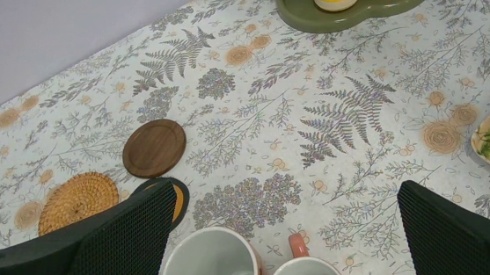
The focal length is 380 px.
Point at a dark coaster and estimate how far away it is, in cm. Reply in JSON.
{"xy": [156, 144], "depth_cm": 50.7}
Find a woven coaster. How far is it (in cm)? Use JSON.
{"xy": [85, 195], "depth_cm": 48.6}
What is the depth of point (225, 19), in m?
0.622
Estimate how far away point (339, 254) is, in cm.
39.2
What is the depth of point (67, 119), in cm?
57.2
